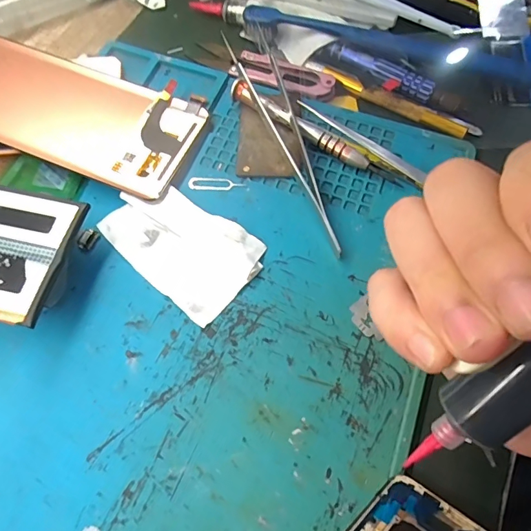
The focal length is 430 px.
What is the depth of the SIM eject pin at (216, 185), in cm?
24.3
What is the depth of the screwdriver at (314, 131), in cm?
24.9
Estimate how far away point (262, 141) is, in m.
0.252
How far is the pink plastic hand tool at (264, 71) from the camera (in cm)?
27.4
